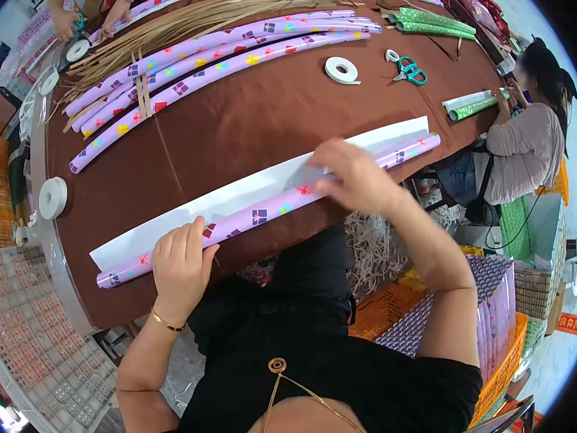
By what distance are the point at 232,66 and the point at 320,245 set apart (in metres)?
0.441

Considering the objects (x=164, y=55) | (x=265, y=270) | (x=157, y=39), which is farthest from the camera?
(x=265, y=270)

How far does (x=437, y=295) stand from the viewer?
28.0 centimetres

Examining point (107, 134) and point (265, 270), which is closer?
point (107, 134)

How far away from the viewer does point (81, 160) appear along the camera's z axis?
0.827 feet

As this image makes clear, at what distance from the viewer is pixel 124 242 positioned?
10.76 inches

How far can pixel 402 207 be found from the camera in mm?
269

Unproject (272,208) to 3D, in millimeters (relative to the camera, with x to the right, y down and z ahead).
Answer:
(-21, -11, 300)

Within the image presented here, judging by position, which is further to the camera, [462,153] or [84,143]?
[462,153]

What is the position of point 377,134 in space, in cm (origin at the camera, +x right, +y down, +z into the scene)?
(15.6, -13.9, 34.0)

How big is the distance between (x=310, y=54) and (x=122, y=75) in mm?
362

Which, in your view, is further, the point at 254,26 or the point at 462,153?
the point at 462,153

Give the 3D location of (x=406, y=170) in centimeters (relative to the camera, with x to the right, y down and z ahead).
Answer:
(22.6, -8.7, 37.1)

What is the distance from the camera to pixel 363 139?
13.29 inches

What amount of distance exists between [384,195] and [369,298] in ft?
3.489

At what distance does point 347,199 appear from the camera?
0.929ft

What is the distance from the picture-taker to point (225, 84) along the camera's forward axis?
12.81 inches

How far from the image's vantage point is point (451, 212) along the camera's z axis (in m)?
1.263

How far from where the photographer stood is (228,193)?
1.032 ft

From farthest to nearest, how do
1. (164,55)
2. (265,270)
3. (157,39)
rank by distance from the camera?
(265,270) > (157,39) > (164,55)

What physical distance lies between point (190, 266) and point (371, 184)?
0.249 metres

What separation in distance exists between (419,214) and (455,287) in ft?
0.442

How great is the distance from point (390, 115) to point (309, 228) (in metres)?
0.281
